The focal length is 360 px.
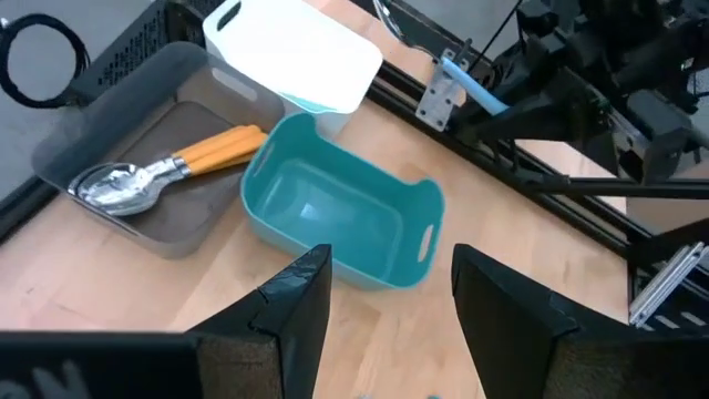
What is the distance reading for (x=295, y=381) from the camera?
0.220ft

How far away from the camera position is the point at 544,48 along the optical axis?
26.5 centimetres

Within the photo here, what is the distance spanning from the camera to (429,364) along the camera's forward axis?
1.331ft

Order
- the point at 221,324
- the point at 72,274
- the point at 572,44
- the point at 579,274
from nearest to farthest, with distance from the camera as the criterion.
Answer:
1. the point at 221,324
2. the point at 572,44
3. the point at 72,274
4. the point at 579,274

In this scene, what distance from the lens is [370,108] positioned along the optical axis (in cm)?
54.3

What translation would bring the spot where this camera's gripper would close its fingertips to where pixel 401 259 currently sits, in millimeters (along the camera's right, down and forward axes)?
(42, 48, 315)

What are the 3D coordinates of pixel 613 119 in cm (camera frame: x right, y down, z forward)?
(16.9, -5.5, 23.5)

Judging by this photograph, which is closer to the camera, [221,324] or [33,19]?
[221,324]

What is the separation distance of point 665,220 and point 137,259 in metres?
0.773

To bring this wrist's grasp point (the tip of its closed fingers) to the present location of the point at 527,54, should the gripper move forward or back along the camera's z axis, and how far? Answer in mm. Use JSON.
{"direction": "forward", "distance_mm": 170}

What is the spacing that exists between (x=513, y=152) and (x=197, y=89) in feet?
1.564

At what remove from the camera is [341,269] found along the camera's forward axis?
350 millimetres

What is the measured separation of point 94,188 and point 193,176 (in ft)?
0.309

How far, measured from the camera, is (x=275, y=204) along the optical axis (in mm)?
418

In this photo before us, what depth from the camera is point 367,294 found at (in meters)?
0.415

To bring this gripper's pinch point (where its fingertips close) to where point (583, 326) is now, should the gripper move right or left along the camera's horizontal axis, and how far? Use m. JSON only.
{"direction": "right", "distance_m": 0.028}

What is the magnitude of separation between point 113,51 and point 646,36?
86.4 cm

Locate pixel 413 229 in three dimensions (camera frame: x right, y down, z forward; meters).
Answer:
(0.069, 0.033, 0.439)

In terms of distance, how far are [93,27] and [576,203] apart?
174.6cm

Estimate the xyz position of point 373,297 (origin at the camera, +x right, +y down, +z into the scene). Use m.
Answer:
(0.019, 0.110, 0.416)

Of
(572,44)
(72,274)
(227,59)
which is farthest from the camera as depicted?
(227,59)

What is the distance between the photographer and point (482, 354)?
8.6 centimetres

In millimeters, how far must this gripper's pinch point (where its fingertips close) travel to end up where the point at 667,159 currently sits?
213

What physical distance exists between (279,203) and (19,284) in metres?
0.242

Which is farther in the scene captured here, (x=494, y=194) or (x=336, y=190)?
(x=494, y=194)

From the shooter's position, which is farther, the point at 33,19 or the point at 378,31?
the point at 33,19

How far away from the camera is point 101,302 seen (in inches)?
12.70
